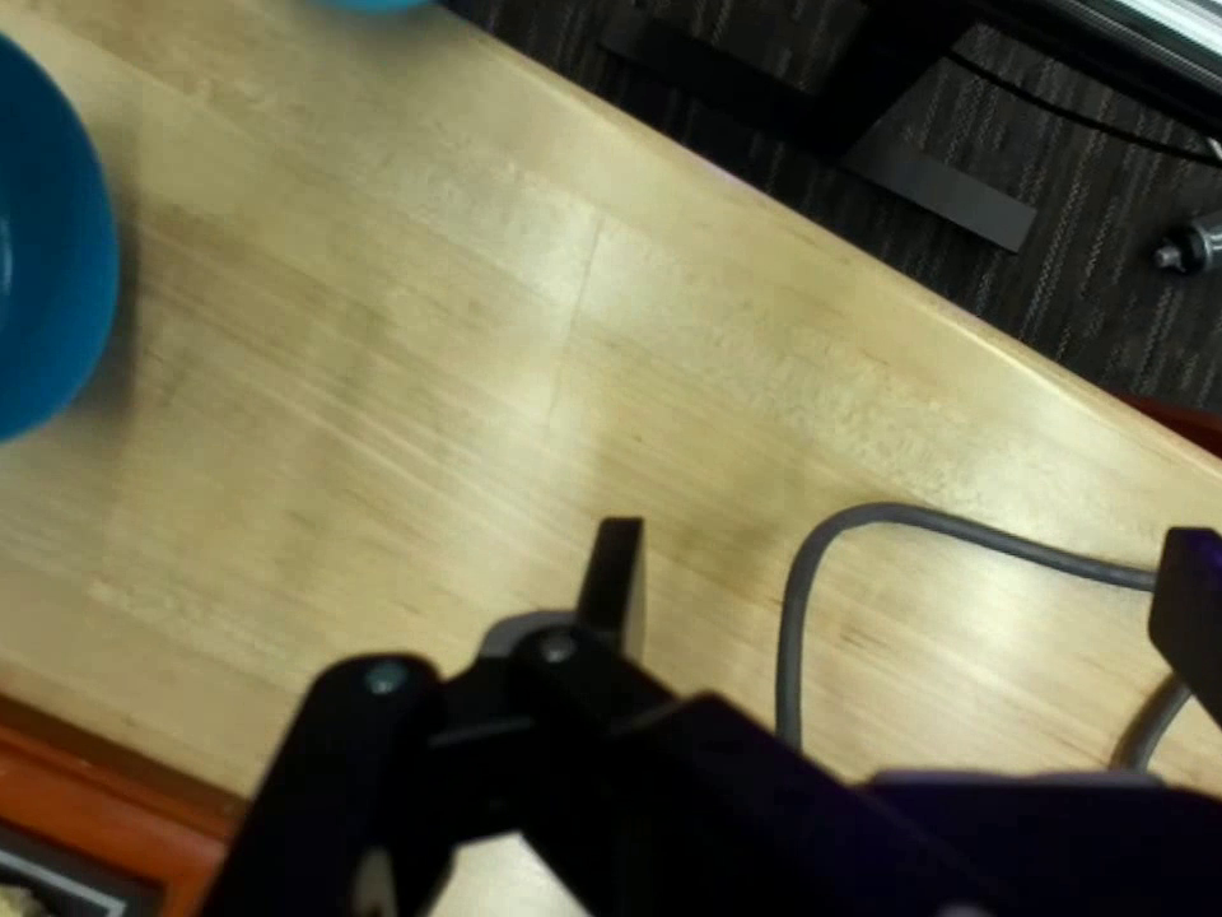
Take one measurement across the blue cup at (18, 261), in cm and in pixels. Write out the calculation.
Physical size ≈ 8.5 cm
Edges: (18, 47), (18, 434)
Size in the image = 434 − 47 = 387 px
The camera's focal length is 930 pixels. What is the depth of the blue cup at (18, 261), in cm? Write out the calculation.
Distance = focal length × physical size / size in the image = 930 × 8.5 / 387 = 20.4 cm
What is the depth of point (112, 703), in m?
0.257
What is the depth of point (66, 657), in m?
0.255
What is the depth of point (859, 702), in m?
0.273
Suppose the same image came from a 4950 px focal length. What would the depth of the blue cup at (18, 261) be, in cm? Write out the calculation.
Distance = focal length × physical size / size in the image = 4950 × 8.5 / 387 = 108.7 cm
